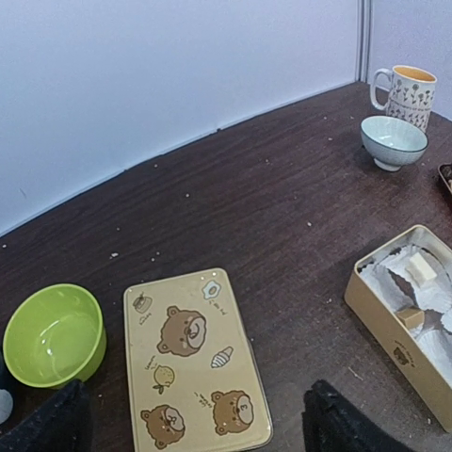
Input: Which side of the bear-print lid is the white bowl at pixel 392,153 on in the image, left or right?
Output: Right.
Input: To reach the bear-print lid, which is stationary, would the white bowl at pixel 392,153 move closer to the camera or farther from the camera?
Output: Closer.
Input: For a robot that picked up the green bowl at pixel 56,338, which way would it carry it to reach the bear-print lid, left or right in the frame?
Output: Right.
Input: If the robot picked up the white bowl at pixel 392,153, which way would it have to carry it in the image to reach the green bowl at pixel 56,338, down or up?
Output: Down.
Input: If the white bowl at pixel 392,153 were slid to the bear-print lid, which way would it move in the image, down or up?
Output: Down.
